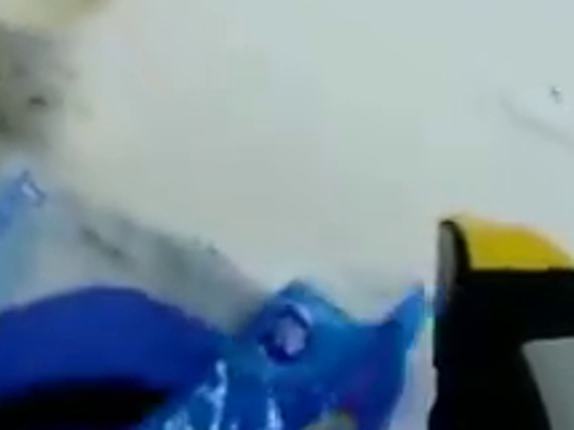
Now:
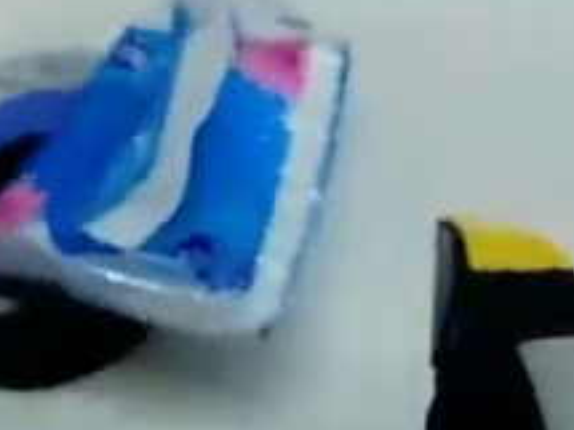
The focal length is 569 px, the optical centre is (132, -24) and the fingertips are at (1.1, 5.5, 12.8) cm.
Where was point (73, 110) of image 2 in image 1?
[188, 377]
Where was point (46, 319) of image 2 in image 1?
out of view
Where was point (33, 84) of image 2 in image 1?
[141, 278]
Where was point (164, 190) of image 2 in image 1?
out of view
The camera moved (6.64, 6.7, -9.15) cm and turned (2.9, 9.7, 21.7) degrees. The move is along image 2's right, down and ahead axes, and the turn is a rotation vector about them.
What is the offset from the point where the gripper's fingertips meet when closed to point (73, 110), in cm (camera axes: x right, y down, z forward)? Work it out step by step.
In image 1: (188, 377)
Lens distortion: too large to triangulate
Estimated depth ≈ 22.5 cm
Right of the camera = (x - centre x) · depth / focal length = (73 - 132) · 22.5 / 569 = -2.3 cm
Down from the camera = (y - centre y) · depth / focal length = (110 - (-24)) · 22.5 / 569 = 5.3 cm
From the fingertips = (right, down, depth) - fingertips = (-2.3, 5.3, 22.5) - (1.1, 5.5, 12.8) = (-3.4, -0.2, 9.7) cm
Would the fingertips close on that exact spot? no
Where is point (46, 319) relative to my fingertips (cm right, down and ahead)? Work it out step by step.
In image 1: out of view, so can't triangulate
Estimated depth ≈ 16.3 cm
Right of the camera ≈ -2.9 cm
Down from the camera ≈ 11.4 cm
From the fingertips = (right, down, depth) - fingertips = (-2.9, 11.4, 16.3) - (1.1, 5.5, 12.8) = (-4.0, 5.9, 3.5) cm
Would the fingertips close on that exact spot? no
